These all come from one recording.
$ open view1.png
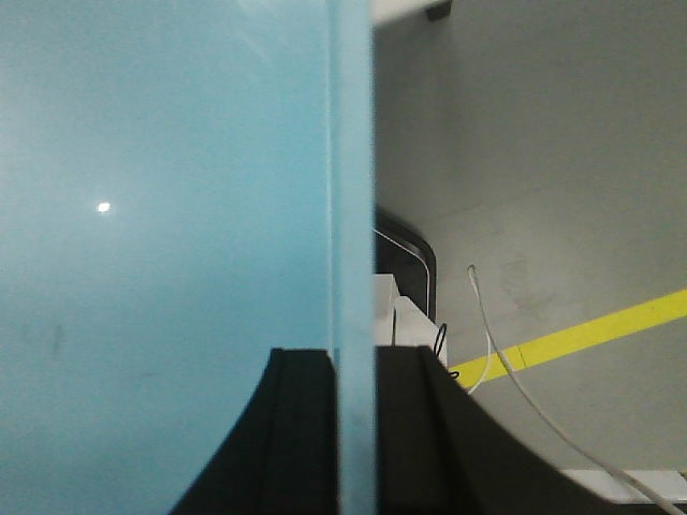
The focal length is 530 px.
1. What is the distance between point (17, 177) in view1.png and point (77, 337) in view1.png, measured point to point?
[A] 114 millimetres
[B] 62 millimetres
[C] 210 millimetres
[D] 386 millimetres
B
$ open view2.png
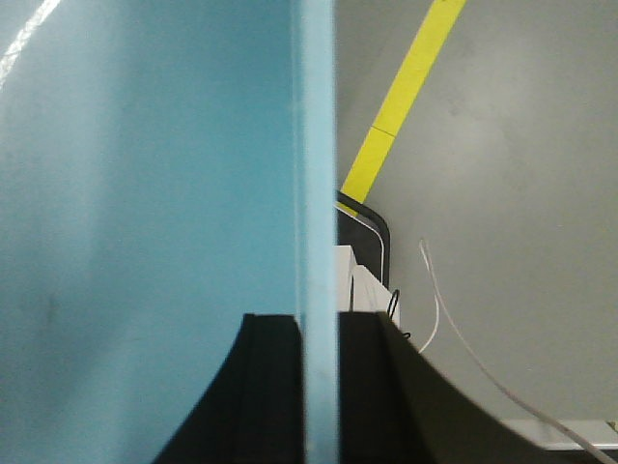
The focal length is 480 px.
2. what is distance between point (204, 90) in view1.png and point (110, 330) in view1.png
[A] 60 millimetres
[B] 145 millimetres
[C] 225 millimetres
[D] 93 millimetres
D
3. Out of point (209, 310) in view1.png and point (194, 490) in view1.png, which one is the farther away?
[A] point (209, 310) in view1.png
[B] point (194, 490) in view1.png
A
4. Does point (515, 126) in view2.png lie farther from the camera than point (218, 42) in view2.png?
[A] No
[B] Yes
B
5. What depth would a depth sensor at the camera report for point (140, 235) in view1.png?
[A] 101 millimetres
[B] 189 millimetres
B
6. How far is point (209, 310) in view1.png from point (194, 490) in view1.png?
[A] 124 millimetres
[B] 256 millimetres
A
